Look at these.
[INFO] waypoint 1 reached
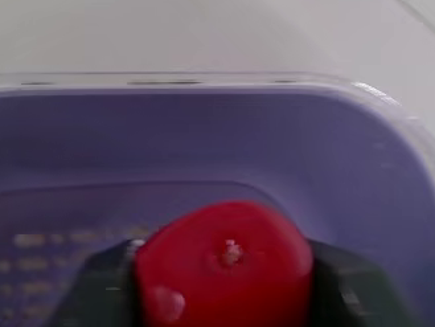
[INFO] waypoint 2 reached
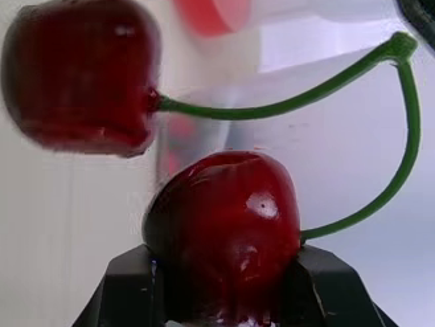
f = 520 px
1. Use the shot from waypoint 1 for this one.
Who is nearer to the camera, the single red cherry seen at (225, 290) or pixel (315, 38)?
single red cherry seen at (225, 290)
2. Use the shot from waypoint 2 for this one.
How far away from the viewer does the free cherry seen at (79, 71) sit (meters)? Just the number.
0.086
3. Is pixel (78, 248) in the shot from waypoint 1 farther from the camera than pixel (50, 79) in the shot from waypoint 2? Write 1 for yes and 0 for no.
1
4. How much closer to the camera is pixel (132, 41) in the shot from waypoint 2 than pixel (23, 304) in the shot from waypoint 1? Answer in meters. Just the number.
0.067
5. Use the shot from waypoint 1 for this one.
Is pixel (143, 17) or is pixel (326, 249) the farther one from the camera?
pixel (143, 17)
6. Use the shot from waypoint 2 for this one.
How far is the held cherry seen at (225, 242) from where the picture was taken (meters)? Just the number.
0.084
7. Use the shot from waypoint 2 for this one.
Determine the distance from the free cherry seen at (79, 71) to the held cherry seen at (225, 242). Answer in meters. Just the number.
0.037
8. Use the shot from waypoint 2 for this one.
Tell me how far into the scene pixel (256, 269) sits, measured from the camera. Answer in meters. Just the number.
0.084
